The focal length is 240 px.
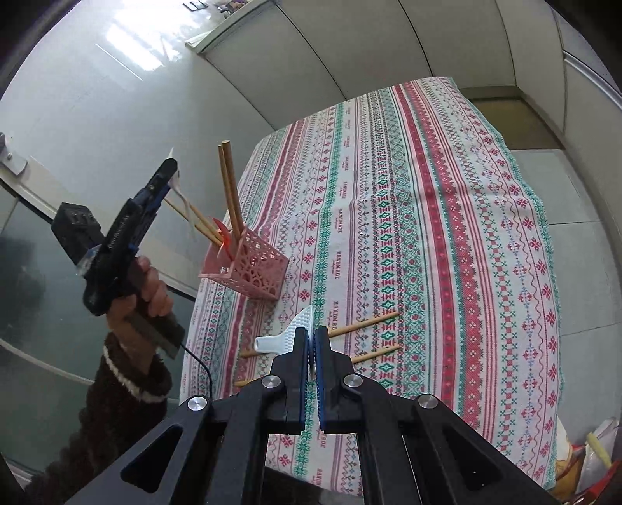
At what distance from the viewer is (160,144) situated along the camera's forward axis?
56.3cm

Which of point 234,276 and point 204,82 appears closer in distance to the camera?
point 234,276

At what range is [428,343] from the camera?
22.4 cm

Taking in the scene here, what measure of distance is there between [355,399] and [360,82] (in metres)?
1.095

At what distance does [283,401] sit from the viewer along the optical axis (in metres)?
0.073

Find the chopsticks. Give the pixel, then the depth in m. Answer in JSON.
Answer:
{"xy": [229, 187], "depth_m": 0.240}

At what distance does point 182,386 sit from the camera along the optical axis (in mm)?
398

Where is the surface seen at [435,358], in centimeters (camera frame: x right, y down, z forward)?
(12.7, 8.8, 21.4)

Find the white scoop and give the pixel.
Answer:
(290, 336)

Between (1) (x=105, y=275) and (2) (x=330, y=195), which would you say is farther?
(2) (x=330, y=195)

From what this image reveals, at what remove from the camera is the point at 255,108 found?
940 millimetres

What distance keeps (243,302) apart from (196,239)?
1.366ft

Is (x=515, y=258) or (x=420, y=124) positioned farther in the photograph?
(x=420, y=124)

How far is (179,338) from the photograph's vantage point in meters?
0.245

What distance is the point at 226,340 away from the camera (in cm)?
38.0

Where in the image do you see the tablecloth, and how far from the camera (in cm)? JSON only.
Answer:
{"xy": [447, 233], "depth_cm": 25.5}

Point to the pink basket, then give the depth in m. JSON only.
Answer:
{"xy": [249, 268], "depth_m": 0.307}

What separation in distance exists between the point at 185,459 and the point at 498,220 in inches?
13.14

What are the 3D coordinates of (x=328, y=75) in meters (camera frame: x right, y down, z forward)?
(0.067, -0.824, 0.744)

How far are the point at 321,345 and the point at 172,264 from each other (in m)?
0.516

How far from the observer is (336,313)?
298 mm
